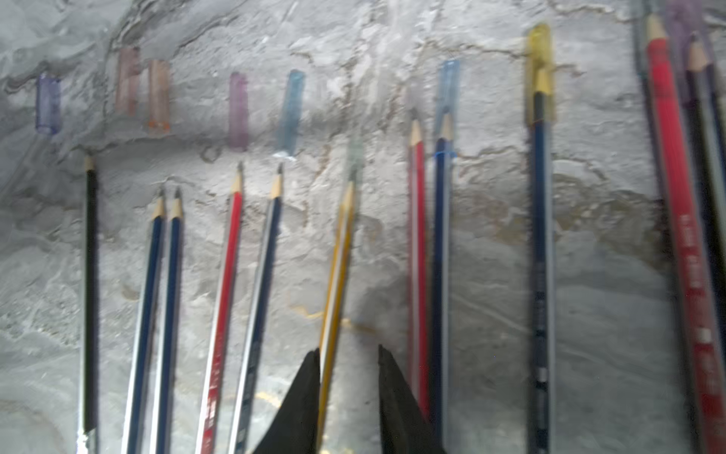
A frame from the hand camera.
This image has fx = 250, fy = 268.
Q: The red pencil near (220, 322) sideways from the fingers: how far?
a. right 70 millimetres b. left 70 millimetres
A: b
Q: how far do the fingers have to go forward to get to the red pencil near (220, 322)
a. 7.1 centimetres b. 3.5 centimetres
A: b
